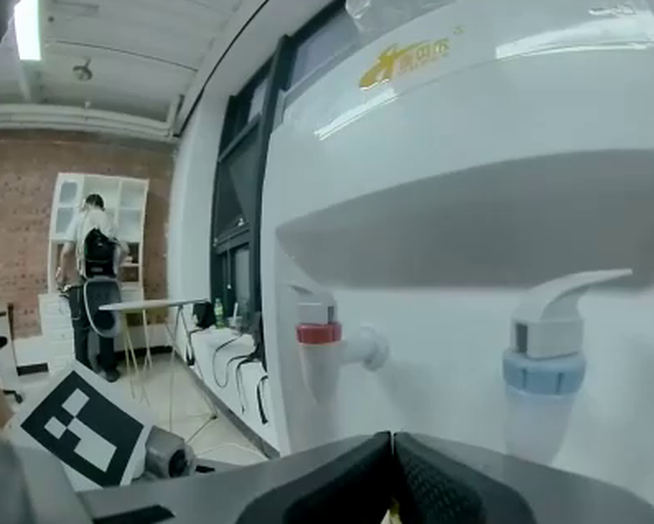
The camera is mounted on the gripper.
How far from the camera would you say the blue tap @ (544, 353) is? Measure in mm.
Answer: 48 millimetres.
How far from the camera would you say the surface at (387, 374) is? Measure in mm.
Answer: 151 millimetres.
How far from the camera would you say the surface at (611, 358) is? Measure in mm.
Answer: 56 millimetres.
How far from the camera would you say the surface at (224, 126) is? Measure in mm.
Answer: 2606 millimetres.
How far from the camera would you say the surface at (218, 335) is? Measure in mm.
Answer: 1784 millimetres.
How far from the camera would you say the surface at (475, 317) is? Measure in mm.
Answer: 110 millimetres.
The surface at (234, 254): more than 3000 millimetres from the lens or not? Reply YES or NO.
Answer: NO.
Where along the depth axis is the surface at (257, 163), counting from the camera? Measure in mm.
Answer: 1698 millimetres.
